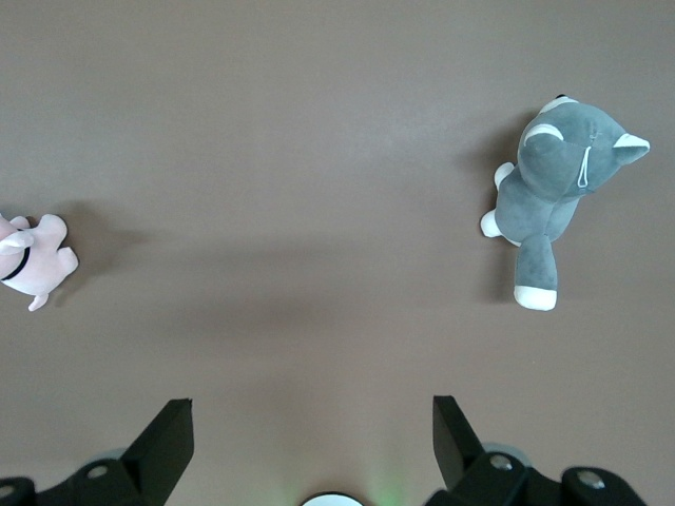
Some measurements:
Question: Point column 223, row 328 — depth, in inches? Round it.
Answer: 26 inches from the camera.

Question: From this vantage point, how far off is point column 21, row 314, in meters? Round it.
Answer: It's about 0.66 meters away.

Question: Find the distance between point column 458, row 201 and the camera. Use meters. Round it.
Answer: Maybe 0.62 meters.

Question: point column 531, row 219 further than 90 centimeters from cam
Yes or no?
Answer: No.

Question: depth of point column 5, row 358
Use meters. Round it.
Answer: I'd say 0.68 meters.

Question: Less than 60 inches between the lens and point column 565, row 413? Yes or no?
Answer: Yes.

